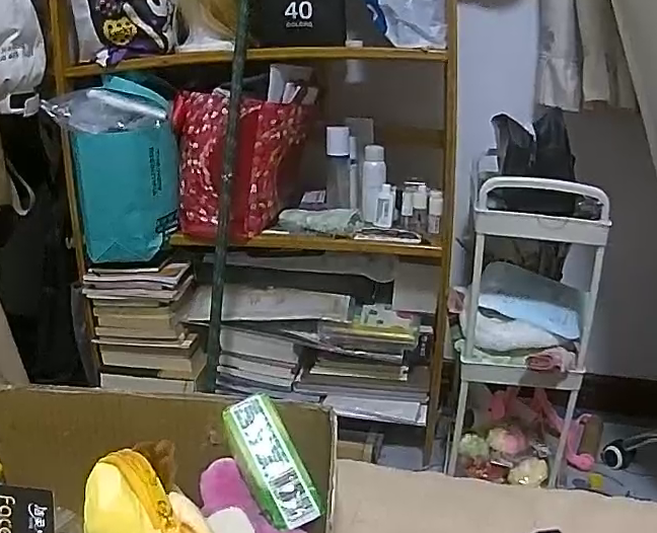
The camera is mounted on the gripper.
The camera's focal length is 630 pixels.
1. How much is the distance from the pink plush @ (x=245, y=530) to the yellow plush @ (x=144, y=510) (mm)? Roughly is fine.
65 millimetres.
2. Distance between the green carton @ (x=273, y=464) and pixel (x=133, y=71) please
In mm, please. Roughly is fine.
916 millimetres.
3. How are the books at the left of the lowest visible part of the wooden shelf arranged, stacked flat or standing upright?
Stacked flat
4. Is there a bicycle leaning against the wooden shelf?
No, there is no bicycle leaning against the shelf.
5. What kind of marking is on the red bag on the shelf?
A scattered pale pattern
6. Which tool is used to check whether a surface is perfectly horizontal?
A spirit level
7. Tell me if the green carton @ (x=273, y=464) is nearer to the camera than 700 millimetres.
Yes.
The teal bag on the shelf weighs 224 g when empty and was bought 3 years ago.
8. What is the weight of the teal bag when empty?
224 g
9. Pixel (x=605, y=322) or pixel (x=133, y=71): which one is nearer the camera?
Pixel (x=133, y=71).
